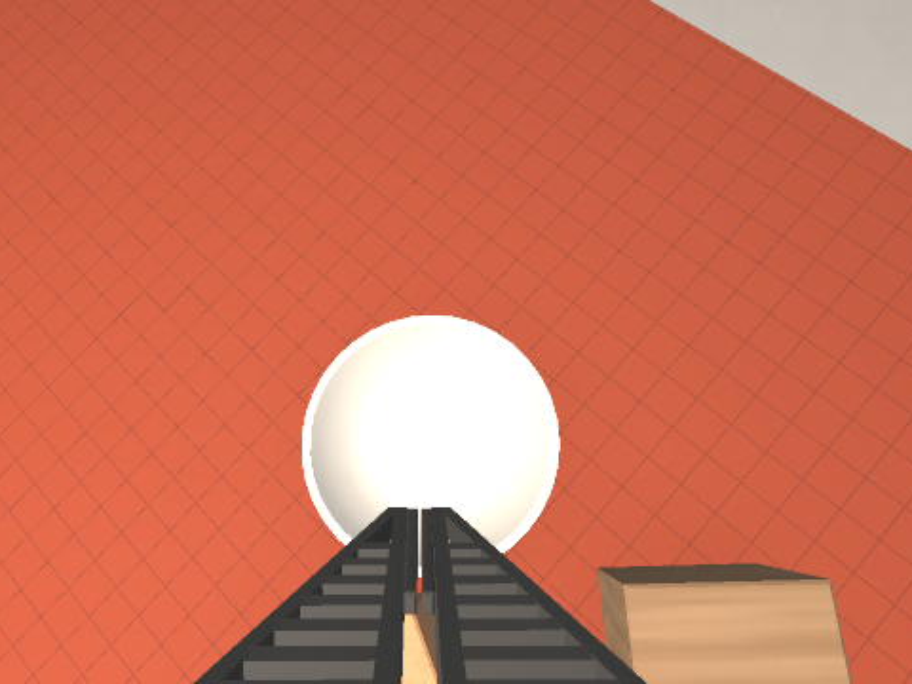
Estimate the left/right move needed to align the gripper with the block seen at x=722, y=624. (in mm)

right: 77 millimeters

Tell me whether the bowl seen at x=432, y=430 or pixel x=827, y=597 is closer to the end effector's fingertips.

the bowl

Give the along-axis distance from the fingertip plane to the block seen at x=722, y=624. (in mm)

8 millimeters

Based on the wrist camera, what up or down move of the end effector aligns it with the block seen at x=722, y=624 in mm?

down: 32 millimeters

